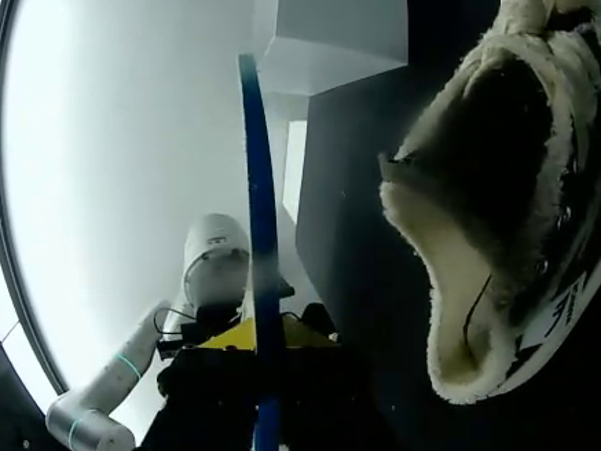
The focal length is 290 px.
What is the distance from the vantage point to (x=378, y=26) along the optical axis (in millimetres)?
235

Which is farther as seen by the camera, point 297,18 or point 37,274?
point 37,274

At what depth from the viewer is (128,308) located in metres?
1.584

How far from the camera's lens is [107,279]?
148.9 cm

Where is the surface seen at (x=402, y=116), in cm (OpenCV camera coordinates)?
(10.9, -11.3, 27.7)

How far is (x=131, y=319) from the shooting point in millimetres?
1613

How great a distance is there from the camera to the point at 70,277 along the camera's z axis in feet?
4.667

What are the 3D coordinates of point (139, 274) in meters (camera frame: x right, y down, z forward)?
(-0.954, 0.301, 1.529)

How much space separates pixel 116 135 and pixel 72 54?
0.585 metres

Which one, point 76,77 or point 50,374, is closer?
point 76,77

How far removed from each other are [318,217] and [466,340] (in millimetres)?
416

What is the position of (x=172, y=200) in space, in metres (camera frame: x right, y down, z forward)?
(-0.678, -0.134, 1.436)

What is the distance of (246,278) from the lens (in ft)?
0.895

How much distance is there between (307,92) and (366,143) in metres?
0.255

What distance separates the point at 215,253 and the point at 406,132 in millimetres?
238

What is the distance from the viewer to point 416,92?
249mm

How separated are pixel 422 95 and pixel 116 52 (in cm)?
154.6

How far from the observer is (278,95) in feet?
4.506

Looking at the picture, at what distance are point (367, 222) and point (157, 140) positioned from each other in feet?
4.330

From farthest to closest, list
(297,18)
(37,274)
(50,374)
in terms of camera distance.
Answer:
(50,374), (37,274), (297,18)

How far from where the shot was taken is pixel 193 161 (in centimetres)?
139.3

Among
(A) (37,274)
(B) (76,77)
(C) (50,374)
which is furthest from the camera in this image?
(C) (50,374)

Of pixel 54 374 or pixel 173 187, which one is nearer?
pixel 173 187
